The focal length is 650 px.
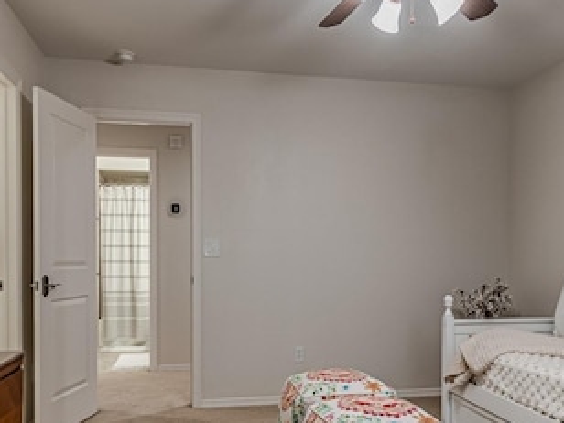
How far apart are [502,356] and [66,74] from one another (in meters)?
3.33

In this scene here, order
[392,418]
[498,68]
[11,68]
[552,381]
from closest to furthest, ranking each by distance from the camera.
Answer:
[392,418]
[552,381]
[11,68]
[498,68]

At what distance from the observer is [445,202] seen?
4.92 m

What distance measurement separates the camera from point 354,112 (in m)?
4.86

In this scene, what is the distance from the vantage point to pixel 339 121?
191 inches

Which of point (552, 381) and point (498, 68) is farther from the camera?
point (498, 68)

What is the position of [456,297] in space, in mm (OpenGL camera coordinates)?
(1340, -660, -4876)

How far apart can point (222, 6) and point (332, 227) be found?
1.86 m

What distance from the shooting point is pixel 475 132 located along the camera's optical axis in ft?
16.4

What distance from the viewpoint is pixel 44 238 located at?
3810mm

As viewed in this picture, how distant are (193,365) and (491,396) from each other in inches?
87.0

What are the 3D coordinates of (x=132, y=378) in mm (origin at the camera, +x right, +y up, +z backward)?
(-1313, -1485, -5842)

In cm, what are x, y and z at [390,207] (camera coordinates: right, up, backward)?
(82, 2, -486)

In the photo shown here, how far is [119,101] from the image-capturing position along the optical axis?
463 centimetres

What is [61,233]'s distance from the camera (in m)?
4.01

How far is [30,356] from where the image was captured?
4.08 meters

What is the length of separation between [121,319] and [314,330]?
363 cm

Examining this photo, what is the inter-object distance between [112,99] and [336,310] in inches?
84.1

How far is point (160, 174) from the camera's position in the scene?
254 inches

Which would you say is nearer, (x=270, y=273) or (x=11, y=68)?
(x=11, y=68)

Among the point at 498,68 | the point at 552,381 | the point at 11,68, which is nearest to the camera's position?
the point at 552,381

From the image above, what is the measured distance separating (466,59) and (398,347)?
209 centimetres

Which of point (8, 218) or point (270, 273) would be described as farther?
point (270, 273)
